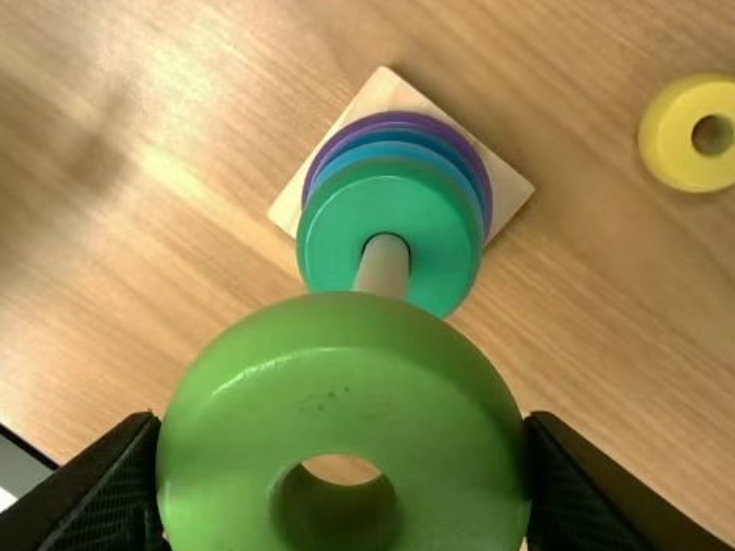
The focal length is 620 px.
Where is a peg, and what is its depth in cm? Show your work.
Location: (382, 268)
Edges: (360, 260), (407, 269)
Size in pixels = sqrt((407 - 360)**2 + (269 - 260)**2) = 48 px
Actual size ~ 1.3 cm
Distance from the camera = focal length * actual size / size in pixels = 620 * 1.3 / 48 = 16.8 cm
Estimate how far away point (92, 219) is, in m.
0.306
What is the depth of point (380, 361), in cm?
7.7
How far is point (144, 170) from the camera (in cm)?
29.7
